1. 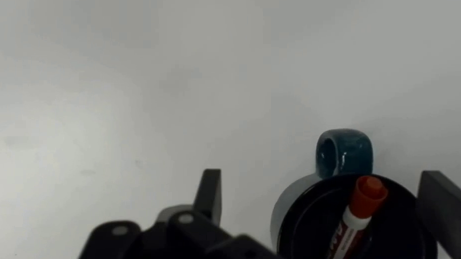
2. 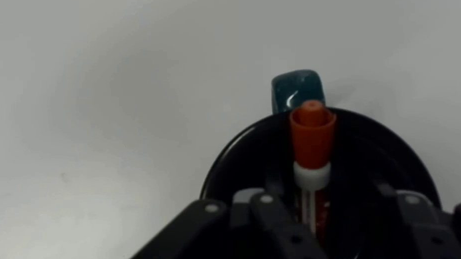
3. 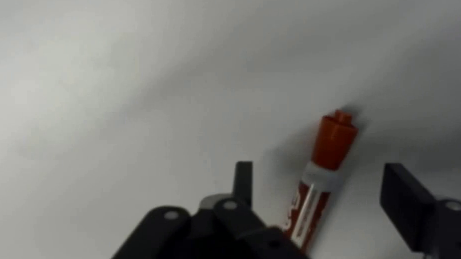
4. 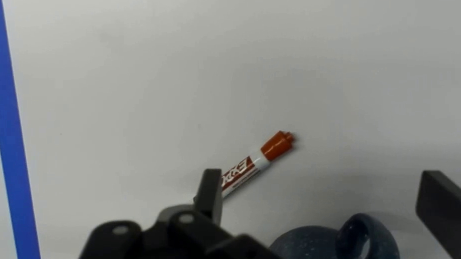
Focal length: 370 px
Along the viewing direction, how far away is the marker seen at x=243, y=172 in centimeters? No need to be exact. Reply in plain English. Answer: 32 cm, roughly.
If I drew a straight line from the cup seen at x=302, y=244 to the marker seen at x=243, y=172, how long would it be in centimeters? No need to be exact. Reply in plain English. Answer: 8 cm or so.
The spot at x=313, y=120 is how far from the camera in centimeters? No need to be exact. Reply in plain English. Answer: The camera is 32 cm from the spot at x=313, y=120.
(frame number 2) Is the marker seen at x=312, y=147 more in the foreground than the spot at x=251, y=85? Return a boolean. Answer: True
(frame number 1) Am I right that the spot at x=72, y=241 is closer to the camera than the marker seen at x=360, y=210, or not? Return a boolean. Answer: False
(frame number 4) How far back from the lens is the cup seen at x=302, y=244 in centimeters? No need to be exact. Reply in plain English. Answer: Somewhere near 30 cm.
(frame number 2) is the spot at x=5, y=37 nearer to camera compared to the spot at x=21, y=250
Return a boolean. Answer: False
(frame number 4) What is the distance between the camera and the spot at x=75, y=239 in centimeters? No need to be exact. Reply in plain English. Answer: Close to 37 cm.
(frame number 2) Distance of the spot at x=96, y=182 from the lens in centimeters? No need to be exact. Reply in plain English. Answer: I'd say 27 cm.
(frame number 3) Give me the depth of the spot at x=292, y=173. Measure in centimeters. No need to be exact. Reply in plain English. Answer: I'd say 20 cm.
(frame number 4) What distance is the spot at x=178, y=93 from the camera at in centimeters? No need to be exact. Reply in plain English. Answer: Roughly 32 cm.
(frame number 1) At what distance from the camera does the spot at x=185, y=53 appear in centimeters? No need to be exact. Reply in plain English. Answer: About 33 cm.
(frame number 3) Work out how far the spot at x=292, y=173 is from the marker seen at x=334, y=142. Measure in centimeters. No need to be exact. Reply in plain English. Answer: ~3 cm
